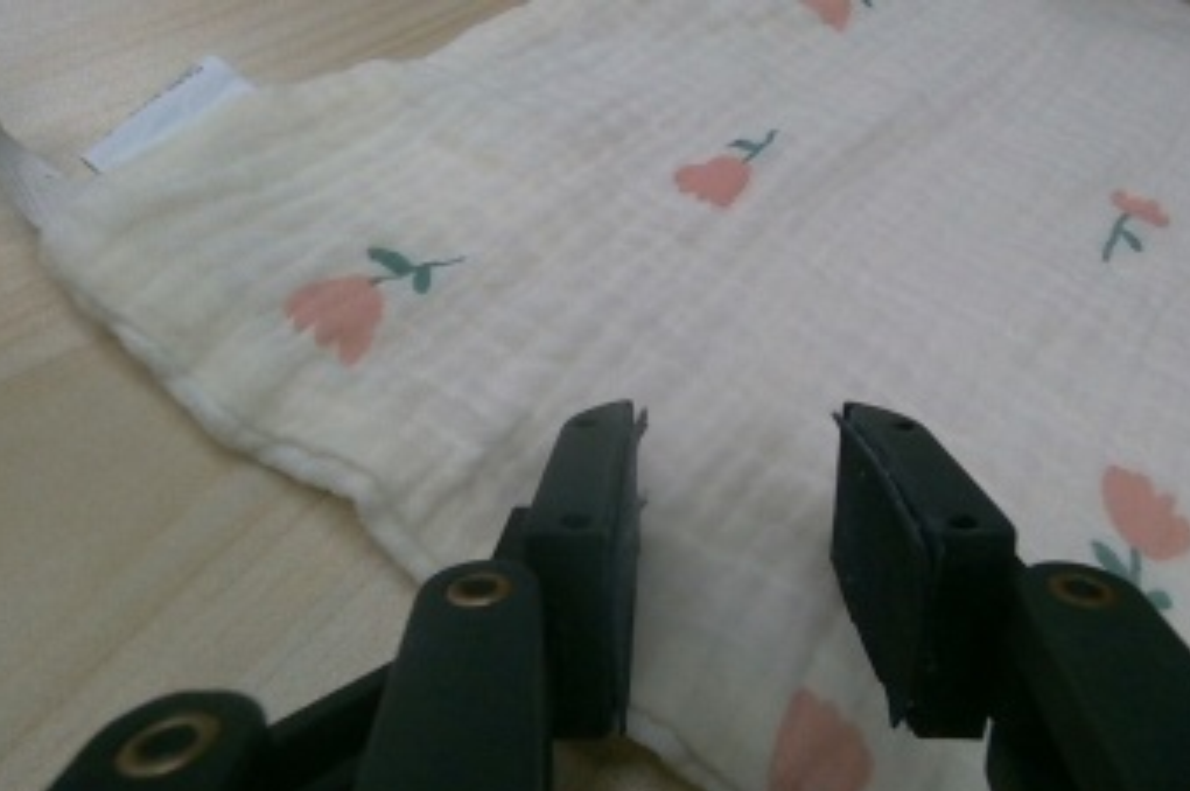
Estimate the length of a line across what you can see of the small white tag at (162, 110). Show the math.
Actual size ≈ 3.1 cm
Edges: (85, 155), (231, 72)
Apparent size = √((231 − 85)² + (155 − 72)²) = 168 px
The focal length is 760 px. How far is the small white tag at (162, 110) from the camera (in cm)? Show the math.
Depth = focal length × actual size / apparent size = 760 × 3.1 / 168 = 14.0 cm
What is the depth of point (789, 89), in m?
0.174
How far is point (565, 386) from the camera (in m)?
0.105
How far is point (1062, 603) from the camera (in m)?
0.064
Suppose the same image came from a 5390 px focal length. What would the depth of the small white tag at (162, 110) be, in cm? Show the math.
Depth = focal length × actual size / apparent size = 5390 × 3.1 / 168 = 99.5 cm
